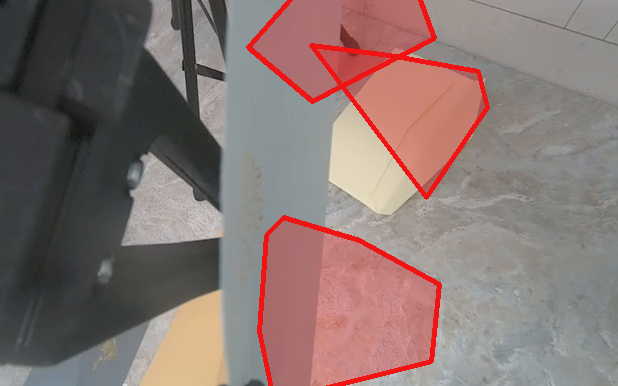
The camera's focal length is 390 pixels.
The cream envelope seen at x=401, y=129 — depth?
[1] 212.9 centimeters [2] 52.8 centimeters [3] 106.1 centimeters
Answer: [2] 52.8 centimeters
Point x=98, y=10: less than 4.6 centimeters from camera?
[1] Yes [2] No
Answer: [2] No
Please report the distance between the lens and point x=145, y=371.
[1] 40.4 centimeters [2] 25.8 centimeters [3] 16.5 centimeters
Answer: [1] 40.4 centimeters
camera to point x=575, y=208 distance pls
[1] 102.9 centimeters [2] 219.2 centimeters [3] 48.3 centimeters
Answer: [3] 48.3 centimeters
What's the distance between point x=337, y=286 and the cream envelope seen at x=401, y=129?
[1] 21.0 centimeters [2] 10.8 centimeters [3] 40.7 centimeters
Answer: [1] 21.0 centimeters
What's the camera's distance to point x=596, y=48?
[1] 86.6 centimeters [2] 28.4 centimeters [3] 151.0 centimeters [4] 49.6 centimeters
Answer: [4] 49.6 centimeters
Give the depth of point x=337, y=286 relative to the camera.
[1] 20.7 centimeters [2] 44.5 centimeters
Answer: [2] 44.5 centimeters
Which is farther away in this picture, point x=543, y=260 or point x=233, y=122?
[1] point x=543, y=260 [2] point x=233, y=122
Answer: [1] point x=543, y=260
